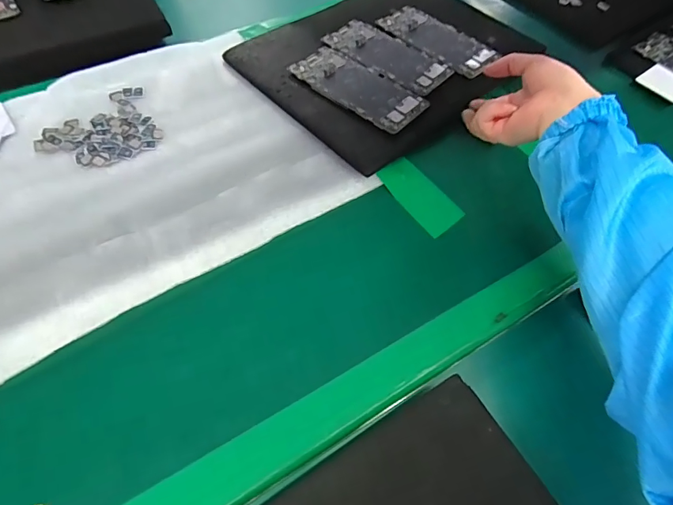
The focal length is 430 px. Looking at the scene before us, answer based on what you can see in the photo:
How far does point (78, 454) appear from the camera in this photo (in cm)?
30.1

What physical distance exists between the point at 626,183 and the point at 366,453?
0.262 meters

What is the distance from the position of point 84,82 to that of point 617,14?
745 mm

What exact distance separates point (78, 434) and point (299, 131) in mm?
339

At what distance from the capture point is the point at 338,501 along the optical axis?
0.953 ft

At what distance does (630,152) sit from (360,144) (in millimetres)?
239

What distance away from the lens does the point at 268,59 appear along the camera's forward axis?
0.518 metres

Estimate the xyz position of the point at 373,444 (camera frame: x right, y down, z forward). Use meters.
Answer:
(0.026, 0.139, 0.312)

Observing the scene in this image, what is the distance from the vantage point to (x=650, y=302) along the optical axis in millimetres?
263

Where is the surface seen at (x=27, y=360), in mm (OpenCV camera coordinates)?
(-231, 80, 322)

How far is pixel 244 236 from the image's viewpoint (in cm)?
39.5

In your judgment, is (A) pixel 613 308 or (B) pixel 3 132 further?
(B) pixel 3 132

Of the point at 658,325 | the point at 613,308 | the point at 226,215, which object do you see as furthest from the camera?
the point at 226,215

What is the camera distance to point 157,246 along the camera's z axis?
0.383m

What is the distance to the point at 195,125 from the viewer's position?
1.527 feet

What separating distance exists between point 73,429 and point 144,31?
1.611ft

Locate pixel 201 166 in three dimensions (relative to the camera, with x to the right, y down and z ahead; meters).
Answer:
(-0.137, -0.088, 0.439)

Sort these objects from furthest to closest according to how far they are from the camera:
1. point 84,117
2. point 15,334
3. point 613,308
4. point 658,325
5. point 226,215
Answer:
point 84,117
point 226,215
point 15,334
point 613,308
point 658,325

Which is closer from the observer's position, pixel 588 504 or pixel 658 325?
pixel 658 325

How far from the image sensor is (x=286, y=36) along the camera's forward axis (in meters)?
0.538

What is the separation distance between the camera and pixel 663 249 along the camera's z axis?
271mm

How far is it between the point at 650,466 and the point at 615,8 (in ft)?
2.233

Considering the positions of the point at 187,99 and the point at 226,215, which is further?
the point at 187,99
